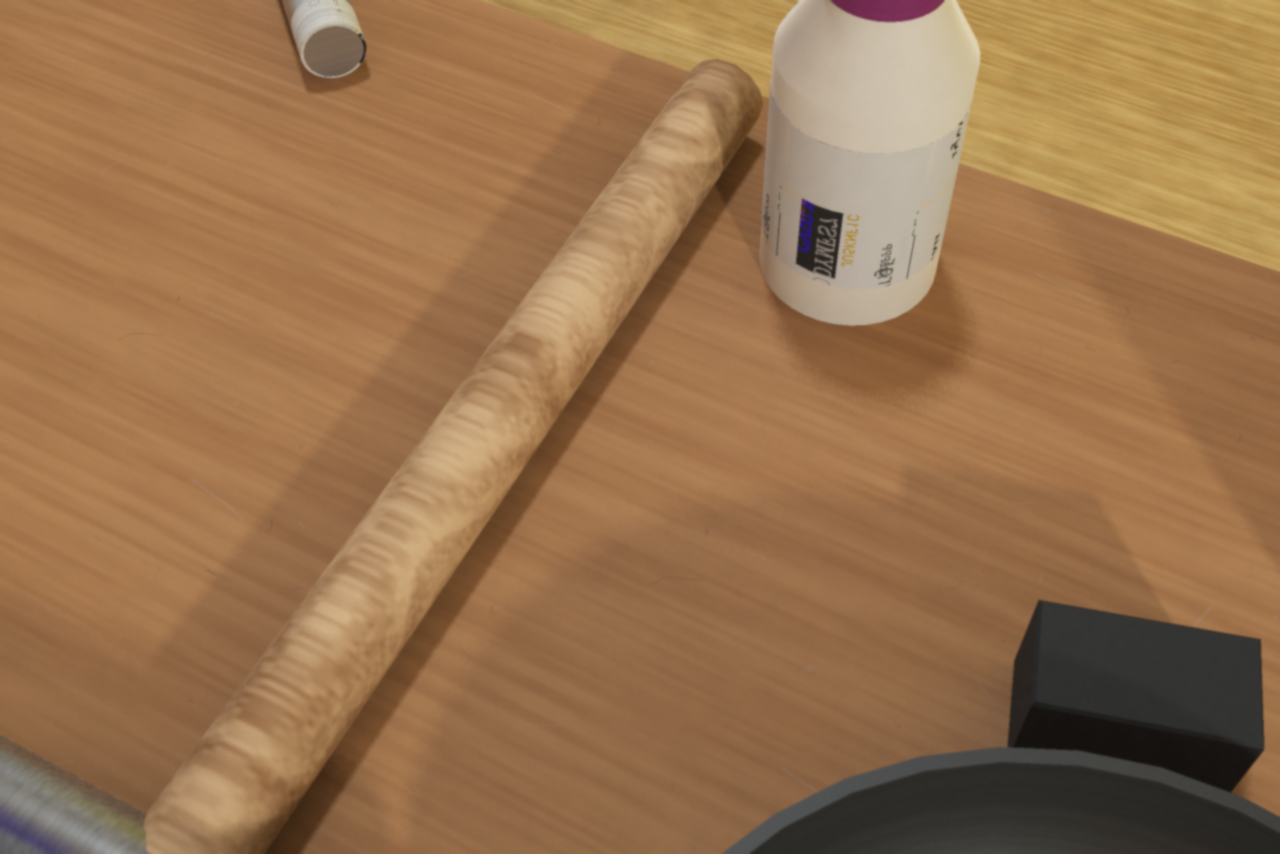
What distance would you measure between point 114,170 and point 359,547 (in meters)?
0.181

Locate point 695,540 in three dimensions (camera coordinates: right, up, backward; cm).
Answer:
(1.4, -2.8, -36.1)

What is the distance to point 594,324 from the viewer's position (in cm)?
37.7

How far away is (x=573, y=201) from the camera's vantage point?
432 mm

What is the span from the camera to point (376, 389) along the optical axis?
39.1 cm

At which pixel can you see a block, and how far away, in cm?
(1139, 692), 30.1 cm

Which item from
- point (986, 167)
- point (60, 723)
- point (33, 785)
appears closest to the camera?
point (33, 785)

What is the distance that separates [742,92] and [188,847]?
0.257 metres

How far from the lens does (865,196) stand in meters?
0.362

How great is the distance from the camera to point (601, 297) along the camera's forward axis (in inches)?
14.96

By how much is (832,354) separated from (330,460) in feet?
0.449

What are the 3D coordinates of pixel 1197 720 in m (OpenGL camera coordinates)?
(0.114, -0.060, -0.298)

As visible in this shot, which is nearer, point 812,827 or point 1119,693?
point 812,827

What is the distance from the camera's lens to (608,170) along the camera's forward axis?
440 millimetres

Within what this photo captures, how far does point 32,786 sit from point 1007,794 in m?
0.197

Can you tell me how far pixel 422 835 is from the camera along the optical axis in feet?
1.042

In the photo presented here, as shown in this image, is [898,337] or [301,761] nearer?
[301,761]

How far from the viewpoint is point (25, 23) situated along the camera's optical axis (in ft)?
1.598
